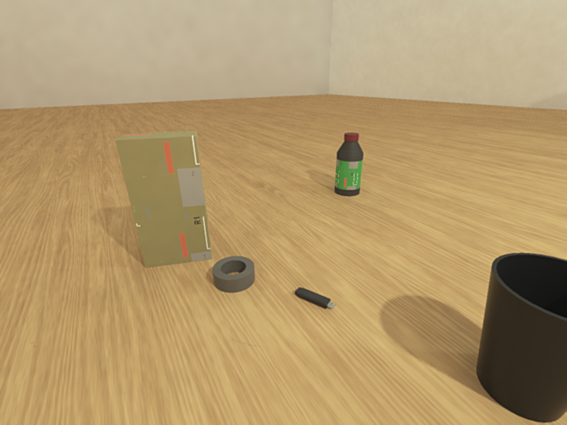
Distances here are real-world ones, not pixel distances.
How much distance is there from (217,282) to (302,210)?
10.48 inches

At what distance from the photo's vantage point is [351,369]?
10.47 inches

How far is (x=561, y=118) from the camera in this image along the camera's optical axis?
1.724 m

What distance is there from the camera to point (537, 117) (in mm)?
1791

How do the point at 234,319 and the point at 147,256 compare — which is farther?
the point at 147,256

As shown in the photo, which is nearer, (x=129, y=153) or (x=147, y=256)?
(x=129, y=153)

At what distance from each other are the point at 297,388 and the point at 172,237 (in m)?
0.248

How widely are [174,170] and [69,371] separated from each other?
22.6cm

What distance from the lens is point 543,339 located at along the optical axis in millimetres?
192

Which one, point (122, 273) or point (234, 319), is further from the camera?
point (122, 273)

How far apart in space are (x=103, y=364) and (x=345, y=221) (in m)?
0.401

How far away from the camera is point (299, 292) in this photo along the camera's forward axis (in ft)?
1.146

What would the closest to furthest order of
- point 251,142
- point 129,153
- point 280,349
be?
point 280,349 < point 129,153 < point 251,142

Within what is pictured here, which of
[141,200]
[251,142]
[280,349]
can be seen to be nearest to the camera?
[280,349]

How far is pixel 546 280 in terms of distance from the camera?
0.802 feet

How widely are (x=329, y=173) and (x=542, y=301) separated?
58.4cm

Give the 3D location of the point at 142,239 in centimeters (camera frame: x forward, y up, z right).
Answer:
(39.4, -3.6, -18.6)

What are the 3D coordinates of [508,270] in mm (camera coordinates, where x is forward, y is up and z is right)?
(247, -48, 185)

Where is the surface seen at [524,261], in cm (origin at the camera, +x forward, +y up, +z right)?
(24.6, -4.0, 19.7)

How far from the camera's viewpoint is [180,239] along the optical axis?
15.97 inches

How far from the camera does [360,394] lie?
0.803ft

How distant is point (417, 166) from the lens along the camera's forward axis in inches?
33.75

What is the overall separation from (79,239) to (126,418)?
0.350m
